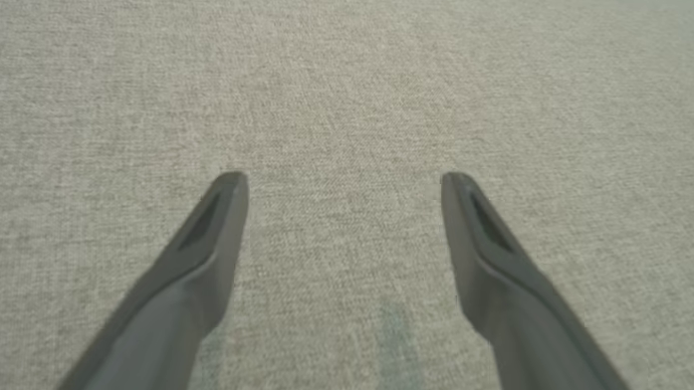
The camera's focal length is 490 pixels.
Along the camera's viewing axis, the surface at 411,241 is 15 cm out.
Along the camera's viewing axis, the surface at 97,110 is 15 cm out.
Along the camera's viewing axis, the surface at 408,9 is 25 cm out.
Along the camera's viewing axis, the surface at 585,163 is 20 cm out.
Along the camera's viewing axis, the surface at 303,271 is 13 cm out.
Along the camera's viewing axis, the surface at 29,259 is 12 cm out.
